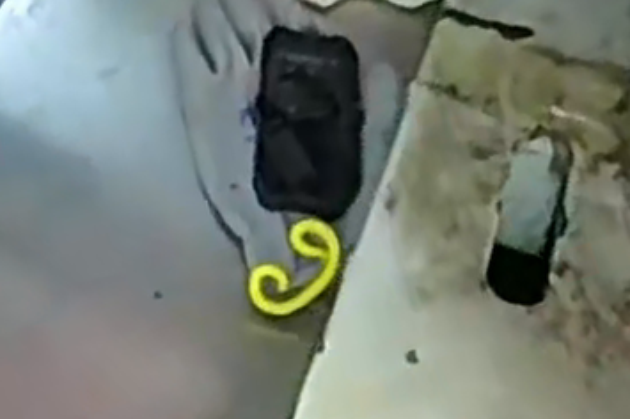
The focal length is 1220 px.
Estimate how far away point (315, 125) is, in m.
0.603
